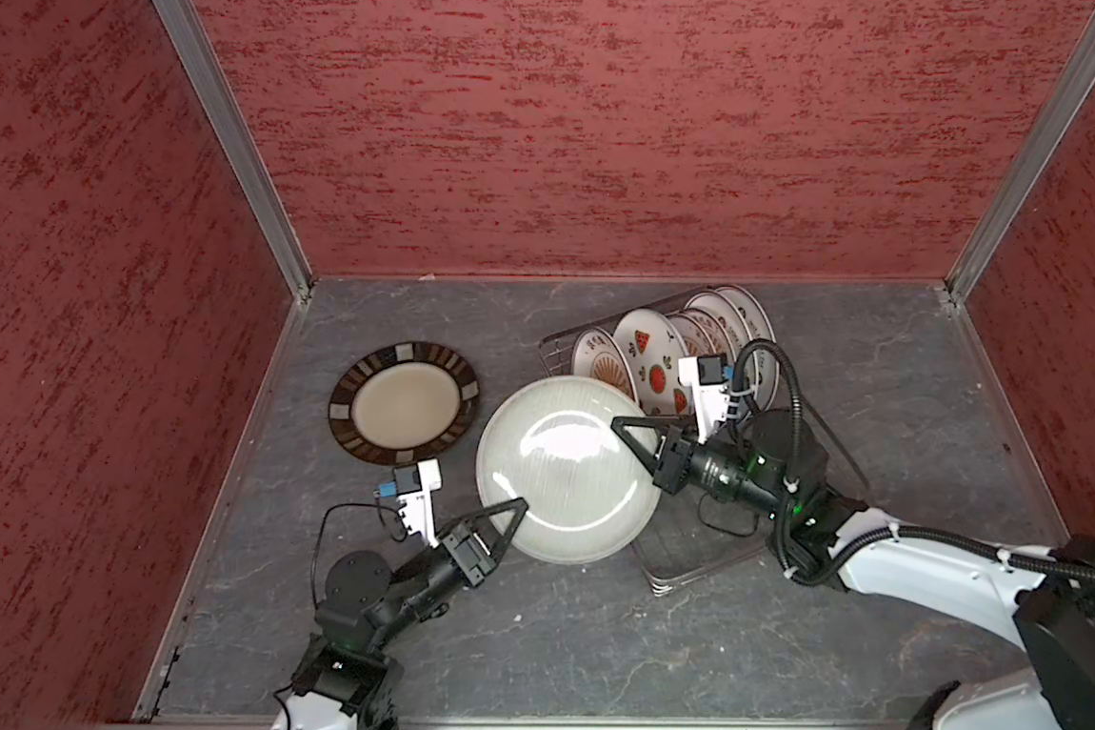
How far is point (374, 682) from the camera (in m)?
0.632
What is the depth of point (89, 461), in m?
0.757
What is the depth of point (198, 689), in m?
0.809
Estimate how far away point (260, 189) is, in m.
1.104
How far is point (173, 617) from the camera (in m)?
0.907
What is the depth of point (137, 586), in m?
0.831
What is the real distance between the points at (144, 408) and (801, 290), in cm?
102.6
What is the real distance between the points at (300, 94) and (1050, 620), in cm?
106.9
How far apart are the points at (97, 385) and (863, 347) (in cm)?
108.1
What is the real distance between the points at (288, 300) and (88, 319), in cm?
52.2
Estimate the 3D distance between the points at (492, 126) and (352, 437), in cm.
50.7
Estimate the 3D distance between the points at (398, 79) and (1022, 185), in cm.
98.0
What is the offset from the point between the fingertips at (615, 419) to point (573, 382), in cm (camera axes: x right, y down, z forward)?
-4.7, -4.2, -1.0
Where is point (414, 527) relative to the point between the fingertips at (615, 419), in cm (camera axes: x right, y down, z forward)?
-21.1, 10.6, -5.8
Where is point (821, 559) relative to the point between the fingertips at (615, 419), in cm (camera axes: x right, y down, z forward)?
18.6, 11.3, -14.5
